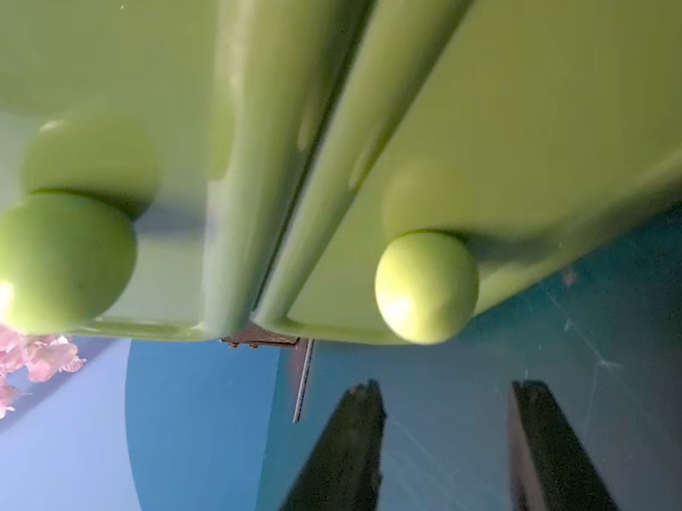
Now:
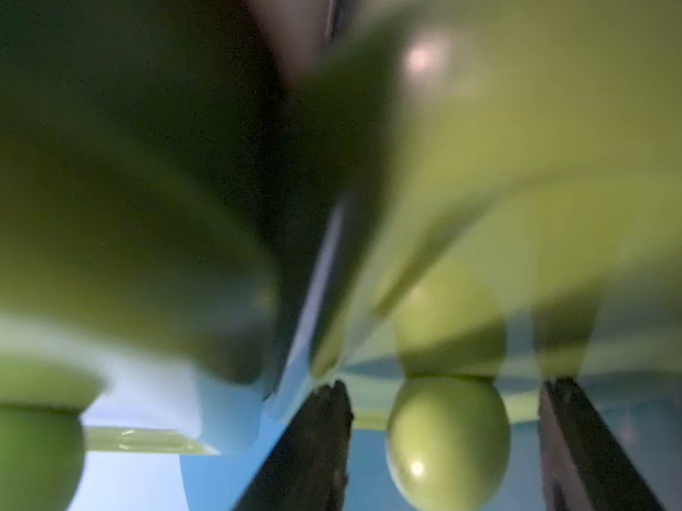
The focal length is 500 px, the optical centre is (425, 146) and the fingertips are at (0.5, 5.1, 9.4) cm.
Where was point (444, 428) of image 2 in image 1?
[423, 263]
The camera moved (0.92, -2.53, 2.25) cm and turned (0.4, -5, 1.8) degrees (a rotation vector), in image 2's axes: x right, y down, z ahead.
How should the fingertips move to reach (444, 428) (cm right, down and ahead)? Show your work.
In image 1: (423, 263)
Lens distortion: small
Corrected for the turn = (423, 263) rotated by (-0.4, 5, -1.8) degrees = (471, 266)
Disparity in y = 266 - 428 = -162 px
Pixels from centre = 266 - 146 = 120 px
Depth = (focal length * move down - pixels from centre * move ahead) / disparity = (500 * (-2.53) - 120 * 2.25) / (-162) = (-1265 - 270) / (-162) = -1535 / (-162) = 9.5 cm
Right of the camera ~ 0.4 cm
Down from the camera ~ 5.0 cm
From the fingertips = (right, down, depth) - fingertips = (0.4, 5.0, 9.5) - (0.5, 5.1, 9.4) = (-0.1, -0.1, 0.1) cm
Between the fingers? yes
